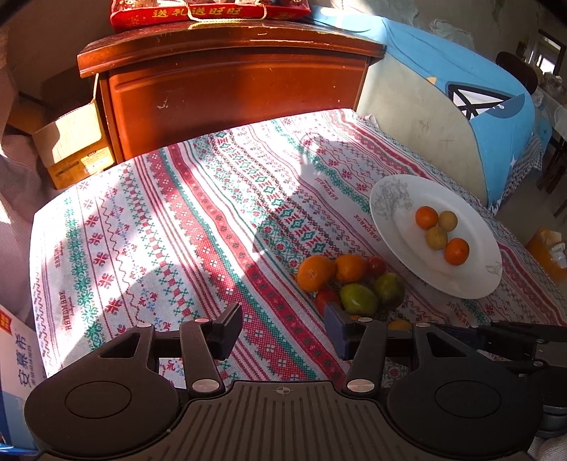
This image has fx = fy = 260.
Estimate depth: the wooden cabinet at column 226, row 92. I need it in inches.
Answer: Approx. 12.1 inches
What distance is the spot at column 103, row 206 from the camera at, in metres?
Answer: Approx. 0.244 metres
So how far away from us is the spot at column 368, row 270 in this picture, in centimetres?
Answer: Approx. 22.2 centimetres
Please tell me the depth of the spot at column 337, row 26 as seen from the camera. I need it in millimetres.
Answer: Approx. 415 millimetres
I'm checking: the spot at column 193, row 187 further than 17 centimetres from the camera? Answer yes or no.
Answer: Yes
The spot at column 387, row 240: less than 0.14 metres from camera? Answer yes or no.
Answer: No
